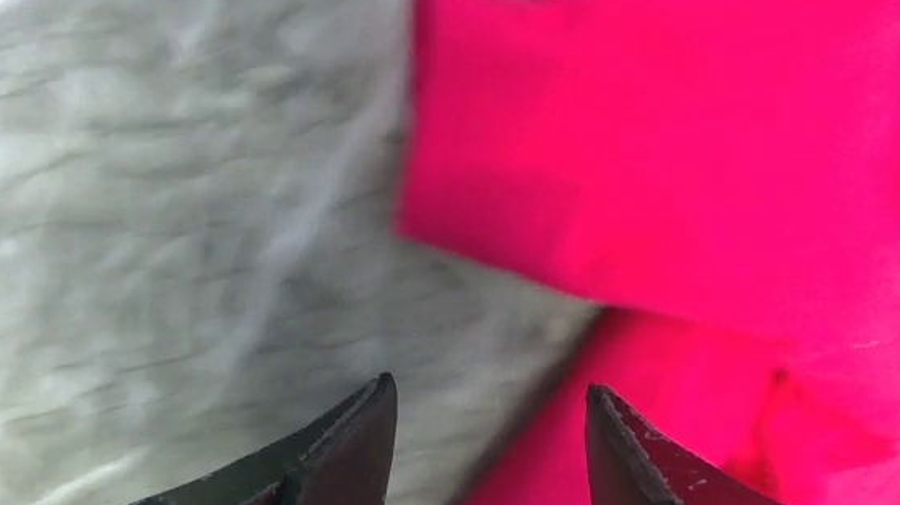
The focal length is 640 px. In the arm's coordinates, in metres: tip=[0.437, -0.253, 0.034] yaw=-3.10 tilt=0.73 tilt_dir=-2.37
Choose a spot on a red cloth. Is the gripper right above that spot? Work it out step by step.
Red cloth: pixel (774, 161)
Going straight down, the gripper lands at: (457, 368)
Offset right in the picture ≈ 0.088 m
Offset up in the picture ≈ 0.046 m
Picture right, in the arm's axes = (cos(yaw), sin(yaw)) = (cos(-3.10), sin(-3.10)) = (-0.999, -0.042)
Picture up, in the arm's axes = (-sin(yaw), cos(yaw)) = (0.042, -0.999)
Move = offset right * picture right + offset up * picture up = 0.088 * (-0.999, -0.042) + 0.046 * (0.042, -0.999) = (-0.086, -0.050) m
Goal = tip + move = (0.437, -0.253) + (-0.086, -0.050) = (0.351, -0.303) m
Length of the move = sqrt((-0.086)^2 + (-0.050)^2) = 0.099 m
Lined up (within 0.02 m)? 0.099 >= 0.02, so no
